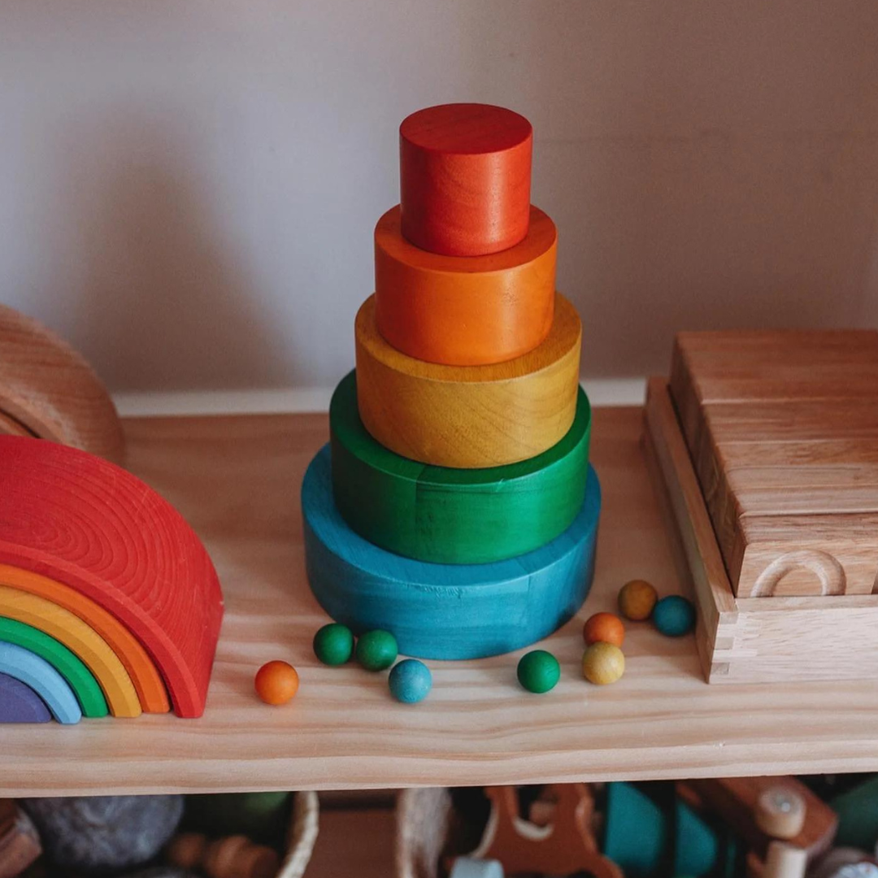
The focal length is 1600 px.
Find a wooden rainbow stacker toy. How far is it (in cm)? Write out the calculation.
Location: (460, 410)
Opposite edges: (447, 657), (473, 103)
Apparent size = sqrt((473 - 447)**2 + (657 - 103)**2) = 555 px
Real size ~ 24.4 cm
Depth = focal length * real size / apparent size = 1600 * 24.4 / 555 = 70.3 cm
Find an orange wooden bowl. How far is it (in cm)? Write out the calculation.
Location: (464, 297)
Opposite edges: (375, 297), (554, 295)
Apparent size = sqrt((554 - 375)**2 + (297 - 295)**2) = 179 px
Real size ~ 7.6 cm
Depth = focal length * real size / apparent size = 1600 * 7.6 / 179 = 67.9 cm
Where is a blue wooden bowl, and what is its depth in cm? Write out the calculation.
Location: (439, 588)
Opposite edges: (307, 567), (584, 598)
Apparent size = sqrt((584 - 307)**2 + (598 - 567)**2) = 279 px
Real size ~ 12.7 cm
Depth = focal length * real size / apparent size = 1600 * 12.7 / 279 = 72.8 cm
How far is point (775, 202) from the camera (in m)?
0.85
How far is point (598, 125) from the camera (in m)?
0.82
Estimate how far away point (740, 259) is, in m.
0.87
